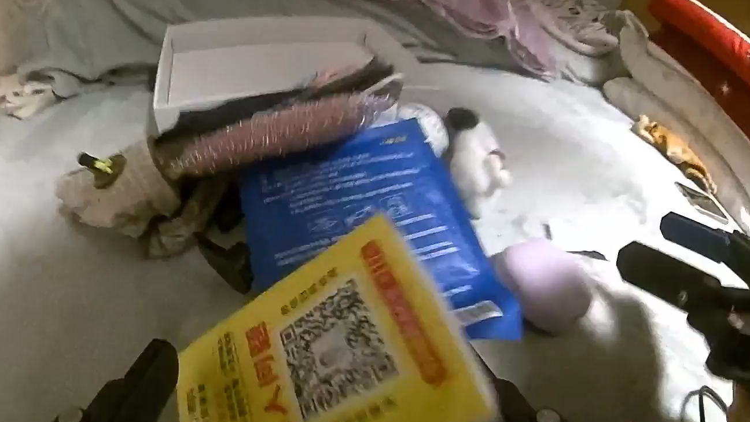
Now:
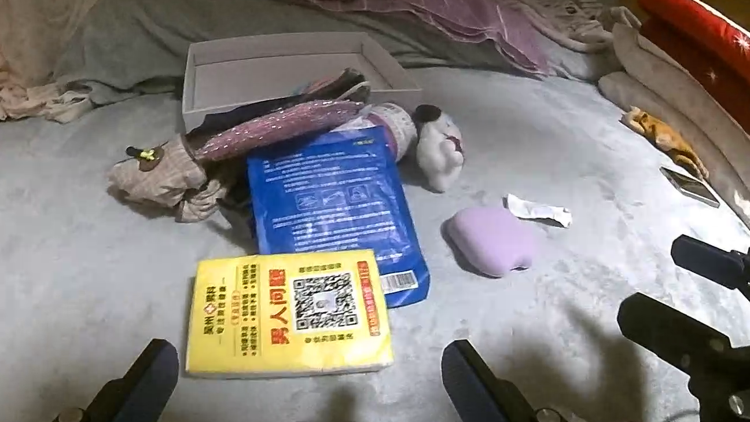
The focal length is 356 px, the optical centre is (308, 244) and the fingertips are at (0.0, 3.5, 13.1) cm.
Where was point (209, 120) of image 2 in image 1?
[185, 119]
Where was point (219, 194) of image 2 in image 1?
[197, 223]
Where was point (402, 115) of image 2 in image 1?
[433, 120]
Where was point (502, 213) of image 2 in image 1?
[552, 249]
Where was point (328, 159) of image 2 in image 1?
[348, 165]
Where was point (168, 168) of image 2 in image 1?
[128, 187]
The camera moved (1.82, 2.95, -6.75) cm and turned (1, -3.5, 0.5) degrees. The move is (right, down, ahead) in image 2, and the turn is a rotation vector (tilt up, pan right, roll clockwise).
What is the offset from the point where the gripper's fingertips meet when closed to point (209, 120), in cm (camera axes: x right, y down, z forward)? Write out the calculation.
Same point in image 1: (185, 119)
Lens distortion: too large to triangulate
Estimated depth ~ 23.4 cm
Right of the camera ~ -7.0 cm
Down from the camera ~ -8.7 cm
Offset = (right, down, depth) - fingertips = (-7.0, -8.7, 23.4) - (0.0, 3.5, 13.1) = (-7.0, -12.2, 10.3) cm
Would closing now pinch that exact spot? no
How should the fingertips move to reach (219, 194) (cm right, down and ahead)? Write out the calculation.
Same point in image 1: (197, 223)
Lens distortion: small
Corrected for the turn = (197, 223) rotated by (-1, 3.5, -0.5) degrees = (220, 230)
Disparity in y = 230 - 194 = 36 px
Pixels from centre = 230 - 244 = -14 px
Depth = (focal length * move down - pixels from centre * move ahead) / disparity = (356 * 2.95 - (-14) * (-6.75)) / 36 = (1050.2 - 94.5) / 36 = 955.7 / 36 = 26.5 cm
Right of the camera ~ -6.9 cm
Down from the camera ~ -3.8 cm
Offset = (right, down, depth) - fingertips = (-6.9, -3.8, 26.5) - (0.0, 3.5, 13.1) = (-6.9, -7.3, 13.4) cm
Would closing now pinch that exact spot? no
